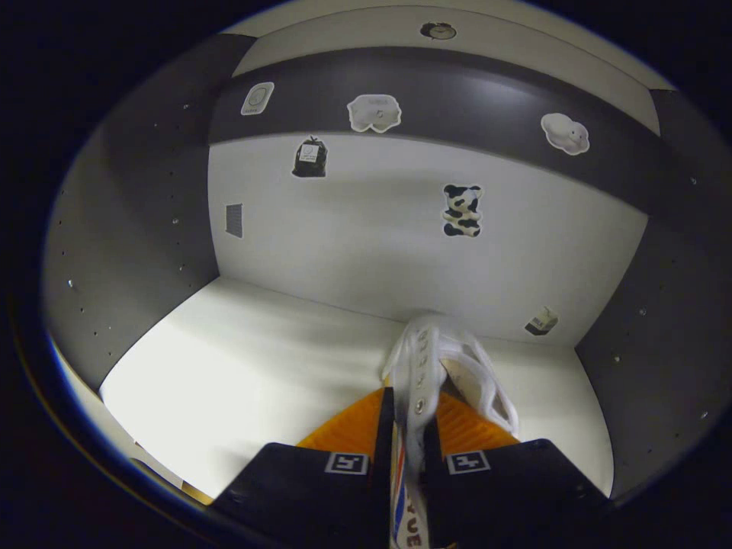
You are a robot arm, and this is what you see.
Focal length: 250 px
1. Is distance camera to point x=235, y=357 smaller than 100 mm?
no
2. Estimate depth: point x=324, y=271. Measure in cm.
approx. 24.9 cm
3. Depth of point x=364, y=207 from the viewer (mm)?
approx. 203 mm
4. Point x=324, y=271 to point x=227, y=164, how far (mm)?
approx. 183 mm
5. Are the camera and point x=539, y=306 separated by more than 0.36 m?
no
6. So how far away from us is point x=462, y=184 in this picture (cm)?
approx. 16.9 cm
